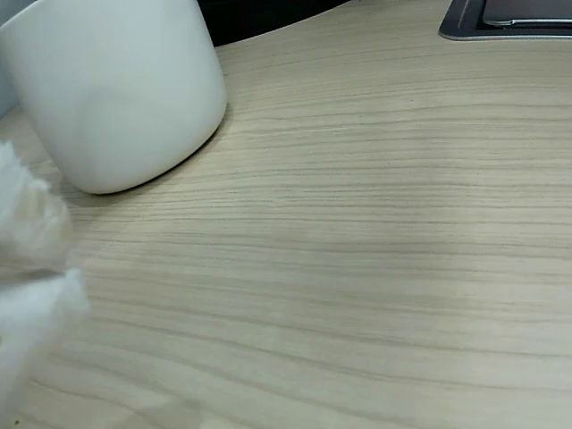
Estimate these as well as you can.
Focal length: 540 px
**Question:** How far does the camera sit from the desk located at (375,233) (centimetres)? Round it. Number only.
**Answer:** 13

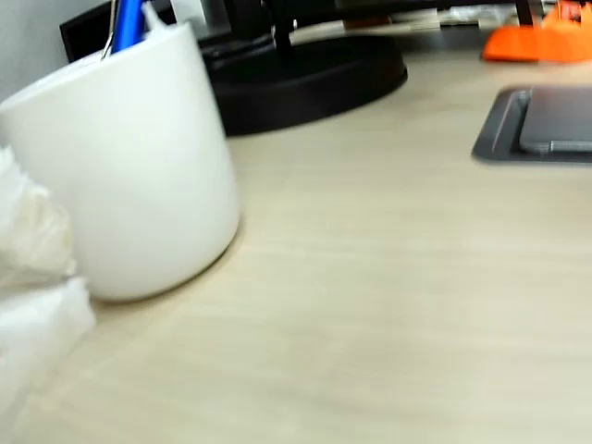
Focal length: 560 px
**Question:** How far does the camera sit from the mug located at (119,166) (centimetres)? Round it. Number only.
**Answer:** 16

